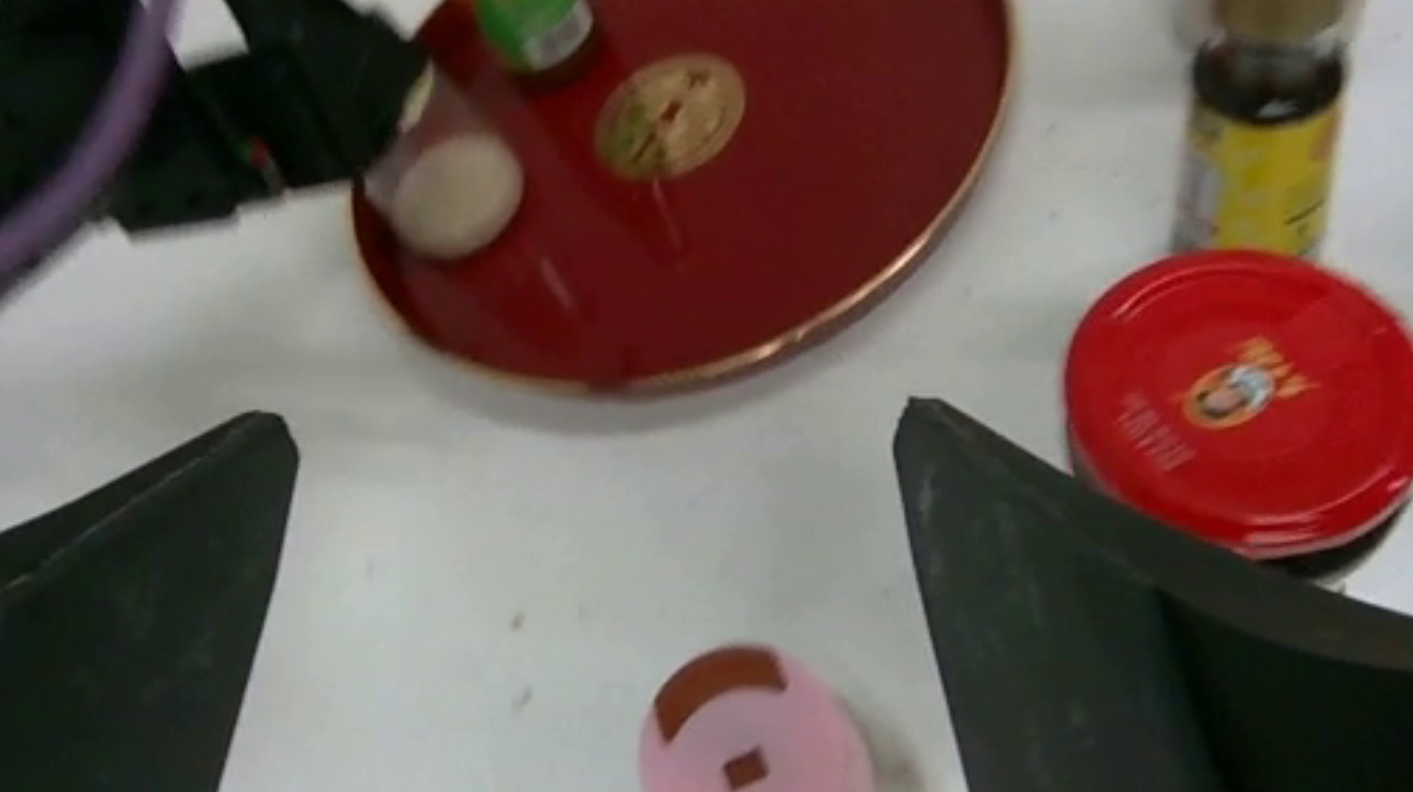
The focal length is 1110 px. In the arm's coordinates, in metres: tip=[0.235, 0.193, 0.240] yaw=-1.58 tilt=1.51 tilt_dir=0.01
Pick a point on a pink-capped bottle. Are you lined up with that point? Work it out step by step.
Pink-capped bottle: pixel (776, 782)
Where the gripper would land if it went straight down: (799, 682)
Gap right in the image ≈ -0.008 m
Gap up in the image ≈ -0.020 m
Image right, in the arm's axes = (cos(yaw), sin(yaw)) = (cos(-1.58), sin(-1.58)) = (-0.009, -1.000)
Image up, in the arm's axes = (-sin(yaw), cos(yaw)) = (1.000, -0.009)
Move = gap right · image right + gap up · image up = -0.008 · (-0.009, -1.000) + (-0.020) · (1.000, -0.009) = (-0.020, 0.008) m
Goal = tip + move = (0.235, 0.193) + (-0.020, 0.008) = (0.215, 0.201) m
Distance to move = √((-0.020)² + 0.008²) = 0.022 m
Lined up (within 0.02 m)? 0.022 ≥ 0.02, so no
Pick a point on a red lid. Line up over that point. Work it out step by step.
Red lid: pixel (1251, 397)
Where the gripper would land if it went straight down: (799, 682)
Gap right in the image ≈ 0.100 m
Gap up in the image ≈ 0.035 m
Image right, in the arm's axes = (cos(yaw), sin(yaw)) = (cos(-1.58), sin(-1.58)) = (-0.009, -1.000)
Image up, in the arm's axes = (-sin(yaw), cos(yaw)) = (1.000, -0.009)
Move = gap right · image right + gap up · image up = 0.100 · (-0.009, -1.000) + 0.035 · (1.000, -0.009) = (0.034, -0.100) m
Goal = tip + move = (0.235, 0.193) + (0.034, -0.100) = (0.269, 0.093) m
Distance to move = √(0.034² + (-0.100)²) = 0.106 m
Lined up before moving (within 0.02 m)? 0.106 ≥ 0.02, so no
